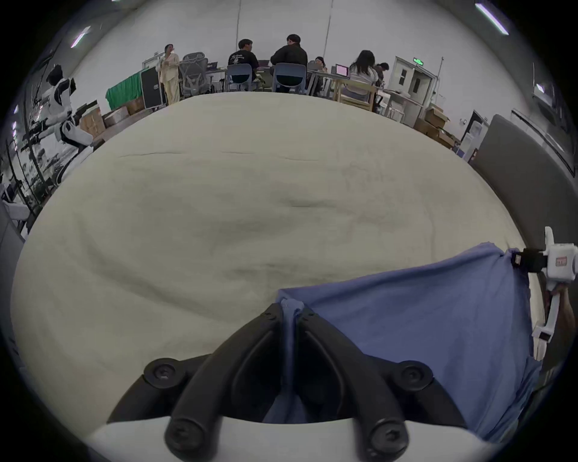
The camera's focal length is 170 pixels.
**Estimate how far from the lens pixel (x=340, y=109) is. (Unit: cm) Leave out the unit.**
58.4

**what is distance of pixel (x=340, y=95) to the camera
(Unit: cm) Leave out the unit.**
189.0

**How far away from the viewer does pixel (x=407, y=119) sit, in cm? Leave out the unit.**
412.9

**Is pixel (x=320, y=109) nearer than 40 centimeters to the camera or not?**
Nope

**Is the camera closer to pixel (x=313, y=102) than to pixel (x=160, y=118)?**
Nope

